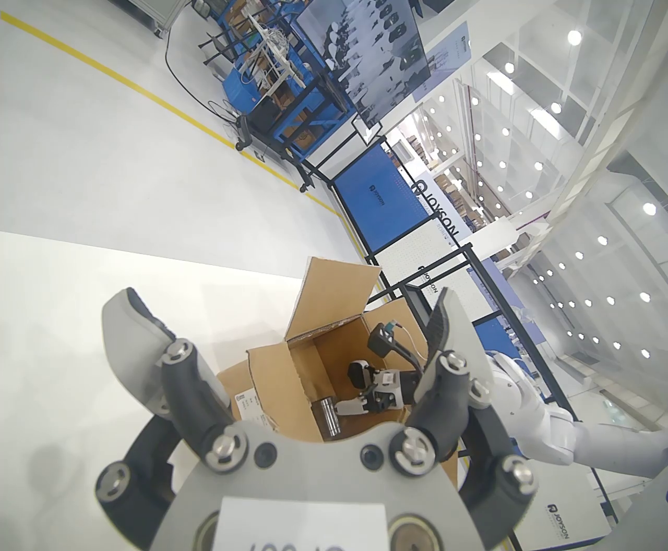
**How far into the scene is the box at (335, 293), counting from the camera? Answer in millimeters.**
406 millimeters

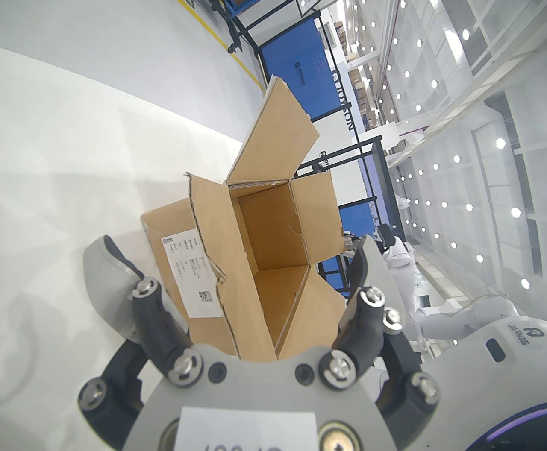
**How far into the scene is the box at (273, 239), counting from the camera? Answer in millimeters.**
556 millimeters

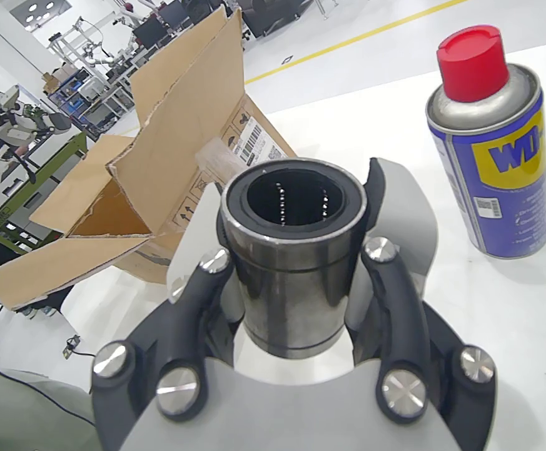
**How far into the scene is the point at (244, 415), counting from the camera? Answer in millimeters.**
62 millimeters

